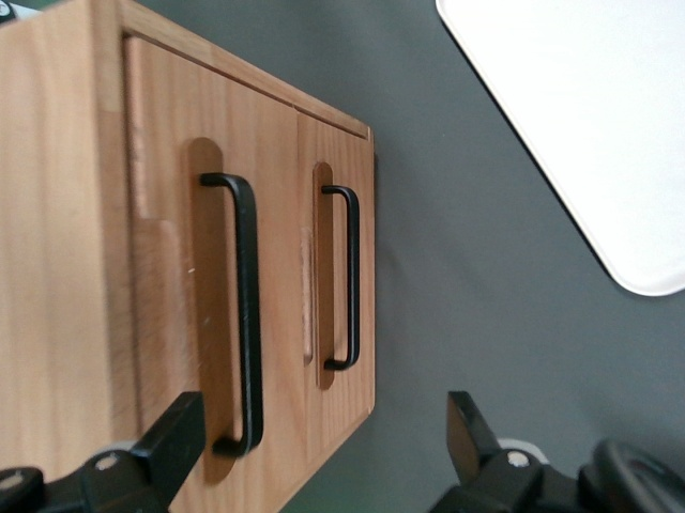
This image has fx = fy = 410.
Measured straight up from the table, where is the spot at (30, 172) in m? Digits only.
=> 0.333
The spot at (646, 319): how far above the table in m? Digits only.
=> 0.000
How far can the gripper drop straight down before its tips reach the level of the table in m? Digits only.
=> 0.321
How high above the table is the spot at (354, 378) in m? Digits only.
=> 0.068
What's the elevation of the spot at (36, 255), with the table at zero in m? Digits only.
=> 0.334
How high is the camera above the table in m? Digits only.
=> 0.450
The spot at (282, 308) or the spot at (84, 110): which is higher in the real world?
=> spot at (84, 110)
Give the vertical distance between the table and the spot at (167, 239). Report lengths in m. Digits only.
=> 0.298
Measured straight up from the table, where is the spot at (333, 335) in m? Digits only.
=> 0.115
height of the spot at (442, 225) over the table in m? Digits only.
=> 0.000
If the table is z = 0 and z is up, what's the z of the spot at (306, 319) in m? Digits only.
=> 0.157
